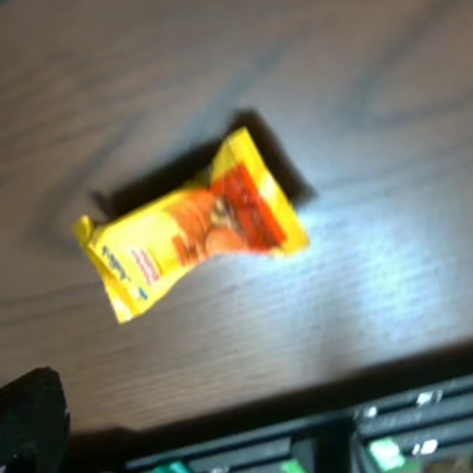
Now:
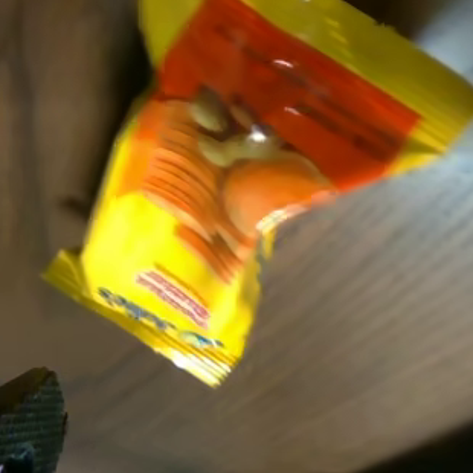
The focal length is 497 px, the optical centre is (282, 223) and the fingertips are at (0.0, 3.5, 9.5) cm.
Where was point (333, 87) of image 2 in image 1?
[264, 215]
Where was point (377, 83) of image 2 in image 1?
[278, 220]
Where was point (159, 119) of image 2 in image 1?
[201, 197]
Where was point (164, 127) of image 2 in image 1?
[201, 200]
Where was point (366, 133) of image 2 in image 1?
[267, 235]
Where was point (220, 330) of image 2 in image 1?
[156, 290]
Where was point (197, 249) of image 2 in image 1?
[177, 249]
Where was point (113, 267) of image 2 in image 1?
[121, 239]
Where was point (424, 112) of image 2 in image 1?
[288, 237]
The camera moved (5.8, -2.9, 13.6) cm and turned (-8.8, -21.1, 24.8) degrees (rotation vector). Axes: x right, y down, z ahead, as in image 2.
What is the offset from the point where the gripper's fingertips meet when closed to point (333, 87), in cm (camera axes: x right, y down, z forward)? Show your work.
In image 1: (264, 215)
Lens distortion: small
Corrected for the turn = (264, 215) rotated by (8.8, 21.1, -24.8) degrees = (429, 105)
Shift in x = 429 - 333 = 96 px
Pixels from centre = 429 - 282 = 147 px
Depth = (focal length * move right - pixels from centre * move ahead) / shift = (497 * 5.8 - 147 * 13.6) / 96 = (2882.6 - 1999.2) / 96 = 883.4 / 96 = 9.2 cm
Right of the camera = (x - centre x) * depth / focal length = (333 - 282) * 9.2 / 497 = 0.9 cm
Down from the camera = (y - centre y) * depth / focal length = (87 - 223) * 9.2 / 497 = -2.5 cm
From the fingertips = (right, down, depth) - fingertips = (0.9, -2.5, 9.2) - (0.0, 3.5, 9.5) = (0.9, -6.0, -0.3) cm
Between the fingers? no
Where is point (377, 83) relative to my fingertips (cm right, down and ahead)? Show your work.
In image 1: (278, 220)
Lens distortion: small
Corrected for the turn = (278, 220) rotated by (8.8, 21.1, -24.8) degrees = (446, 102)
Shift in x = 446 - 377 = 69 px
Pixels from centre = 446 - 282 = 164 px
Depth = (focal length * move right - pixels from centre * move ahead) / shift = (497 * 5.8 - 164 * 13.6) / 69 = (2882.6 - 2230.4) / 69 = 652.2 / 69 = 9.5 cm
Right of the camera = (x - centre x) * depth / focal length = (377 - 282) * 9.5 / 497 = 1.8 cm
Down from the camera = (y - centre y) * depth / focal length = (83 - 223) * 9.5 / 497 = -2.7 cm
From the fingertips = (right, down, depth) - fingertips = (1.8, -2.7, 9.5) - (0.0, 3.5, 9.5) = (1.8, -6.2, 0.0) cm
Between the fingers? no
